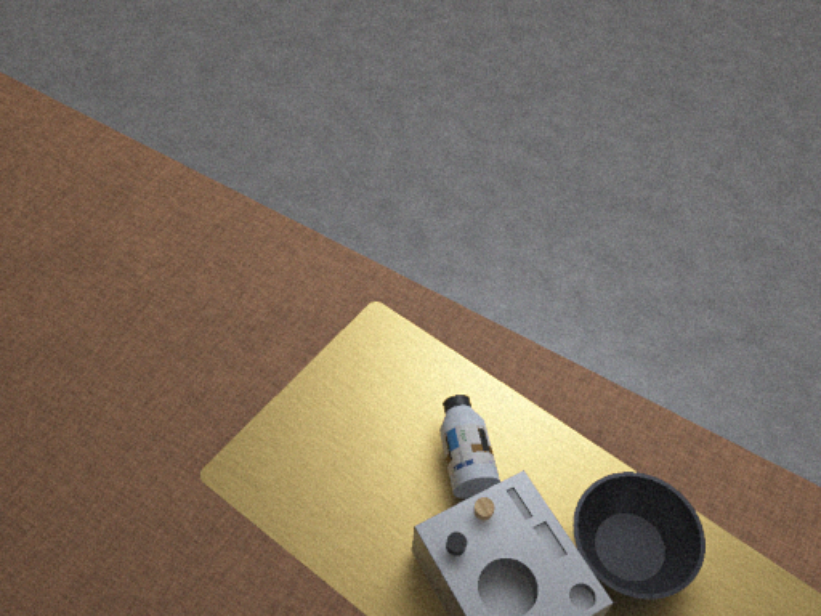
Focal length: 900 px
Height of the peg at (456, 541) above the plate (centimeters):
1.1 cm
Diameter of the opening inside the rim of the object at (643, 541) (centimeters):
11.9 cm
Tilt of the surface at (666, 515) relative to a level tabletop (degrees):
53 deg
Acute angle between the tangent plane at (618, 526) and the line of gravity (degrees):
90 deg
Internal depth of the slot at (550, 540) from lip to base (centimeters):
0.5 cm
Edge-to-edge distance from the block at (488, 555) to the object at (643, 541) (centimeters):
0.6 cm
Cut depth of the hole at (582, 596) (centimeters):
0.9 cm
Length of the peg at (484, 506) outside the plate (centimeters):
1.0 cm
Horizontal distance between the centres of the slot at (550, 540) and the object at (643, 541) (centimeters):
9.3 cm
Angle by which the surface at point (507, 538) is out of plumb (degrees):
90 deg
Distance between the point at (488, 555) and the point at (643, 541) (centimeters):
17.8 cm
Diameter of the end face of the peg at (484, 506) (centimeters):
1.9 cm
